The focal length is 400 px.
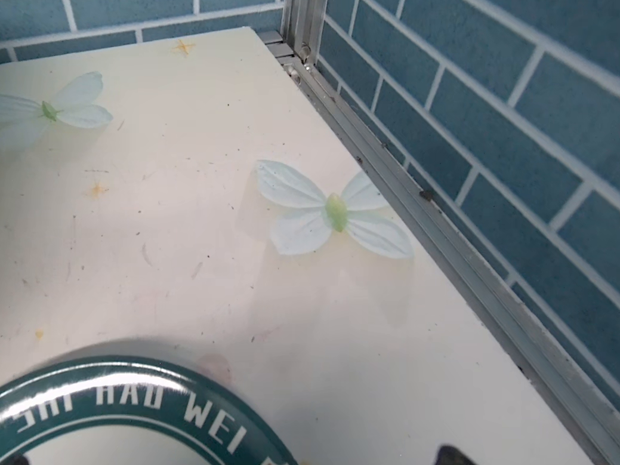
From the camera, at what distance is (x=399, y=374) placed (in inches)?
8.49

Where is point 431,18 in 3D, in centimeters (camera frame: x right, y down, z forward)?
(8.6, -15.0, 33.2)

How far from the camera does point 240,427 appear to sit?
0.168m

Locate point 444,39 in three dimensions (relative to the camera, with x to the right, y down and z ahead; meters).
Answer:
(0.093, -0.132, 0.325)

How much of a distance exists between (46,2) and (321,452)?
403mm

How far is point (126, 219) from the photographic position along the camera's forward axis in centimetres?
23.6

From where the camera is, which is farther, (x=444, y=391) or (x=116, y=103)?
(x=116, y=103)

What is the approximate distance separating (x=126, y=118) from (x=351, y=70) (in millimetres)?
236

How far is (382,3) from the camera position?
373 millimetres

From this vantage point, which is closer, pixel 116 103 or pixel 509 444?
pixel 509 444

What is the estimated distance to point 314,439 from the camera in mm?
186

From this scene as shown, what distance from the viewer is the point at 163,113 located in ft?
1.025

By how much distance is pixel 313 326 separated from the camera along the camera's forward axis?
221 millimetres

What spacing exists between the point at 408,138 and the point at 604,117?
151 millimetres

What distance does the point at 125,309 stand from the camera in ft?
0.653

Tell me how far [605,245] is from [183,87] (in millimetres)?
306

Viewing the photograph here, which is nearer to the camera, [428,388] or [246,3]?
[428,388]
